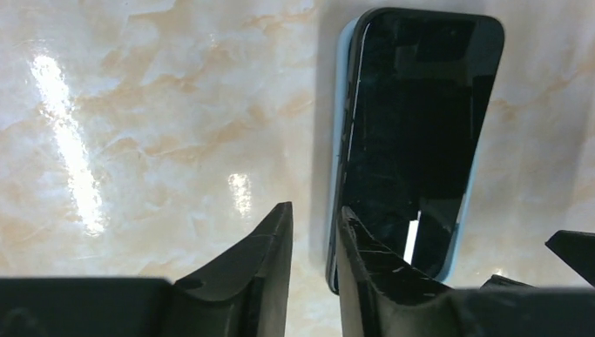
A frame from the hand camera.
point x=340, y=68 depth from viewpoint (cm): 17.7
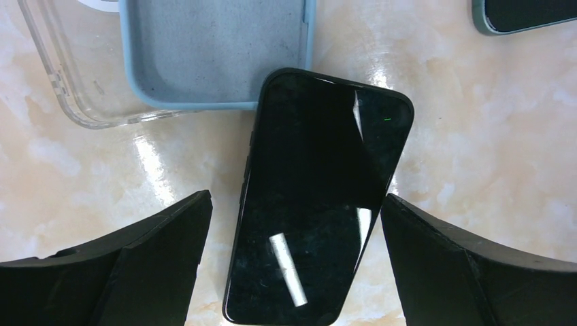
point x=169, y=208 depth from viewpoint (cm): 11.7
